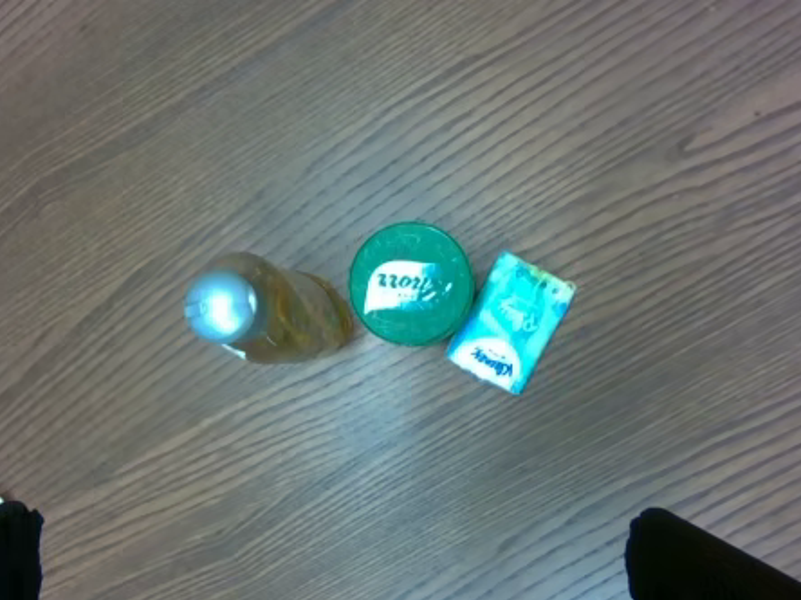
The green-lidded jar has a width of 6cm.
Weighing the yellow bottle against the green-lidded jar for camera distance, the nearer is the yellow bottle.
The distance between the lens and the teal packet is 35cm.
